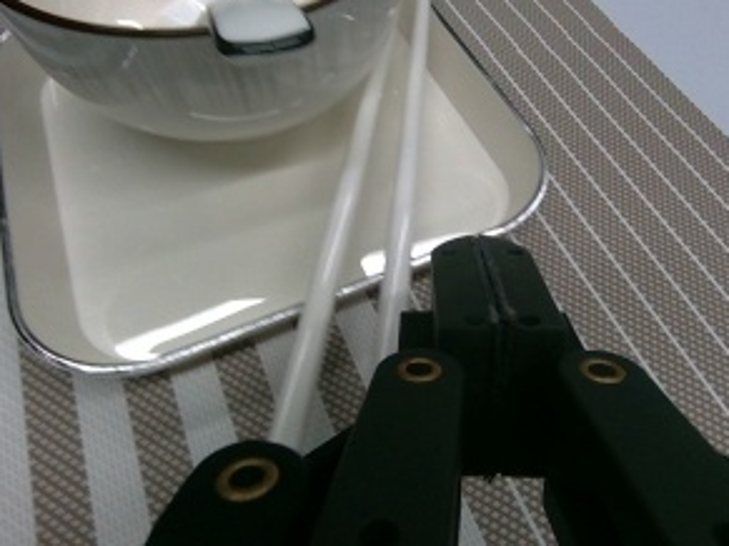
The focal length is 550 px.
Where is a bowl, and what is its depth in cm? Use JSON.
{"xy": [106, 1], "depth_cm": 17.5}
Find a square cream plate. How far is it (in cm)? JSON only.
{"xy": [164, 229], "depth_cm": 16.5}
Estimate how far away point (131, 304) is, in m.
0.151
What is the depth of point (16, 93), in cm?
18.0
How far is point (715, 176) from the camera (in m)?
0.196
